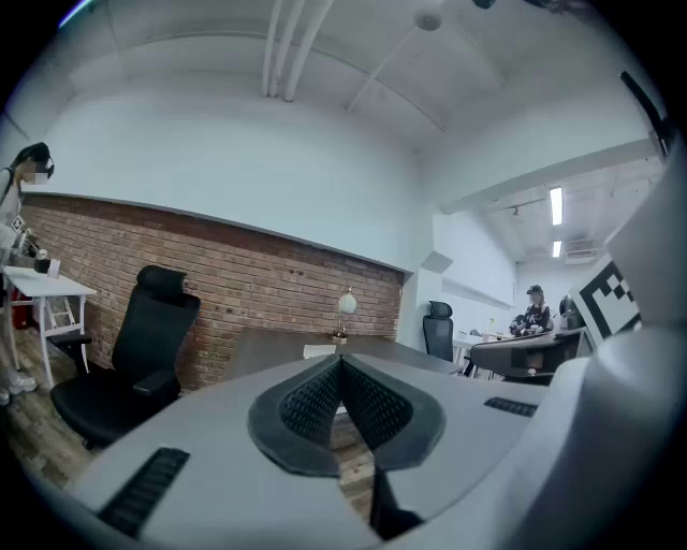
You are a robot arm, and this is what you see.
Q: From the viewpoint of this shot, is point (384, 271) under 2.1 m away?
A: yes
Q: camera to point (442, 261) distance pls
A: 1.53 m
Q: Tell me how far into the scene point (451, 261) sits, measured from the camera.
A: 1.55 m
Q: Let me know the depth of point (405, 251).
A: 1.52 m
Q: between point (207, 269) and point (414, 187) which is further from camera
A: point (414, 187)
